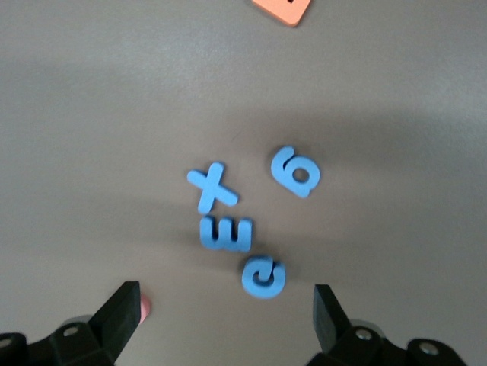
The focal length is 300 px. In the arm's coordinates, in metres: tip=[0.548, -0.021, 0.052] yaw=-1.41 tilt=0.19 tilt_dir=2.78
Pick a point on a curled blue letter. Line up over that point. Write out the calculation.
Curled blue letter: pixel (264, 274)
Where the gripper would land: (238, 254)
Error right in the picture ~ 0.019 m
Error up in the picture ~ -0.016 m
Picture right, in the arm's axes = (cos(yaw), sin(yaw)) = (cos(-1.41), sin(-1.41)) = (0.160, -0.987)
Picture up, in the arm's axes = (-sin(yaw), cos(yaw)) = (0.987, 0.160)
Move = error right * picture right + error up * picture up = 0.019 * (0.160, -0.987) + (-0.016) * (0.987, 0.160) = (-0.013, -0.021) m
Target = tip + move = (0.548, -0.021) + (-0.013, -0.021) = (0.535, -0.042) m
Length of the move = sqrt((-0.013)**2 + (-0.021)**2) = 0.025 m
Lined up before moving (within 0.02 m)? 0.025 >= 0.02, so no
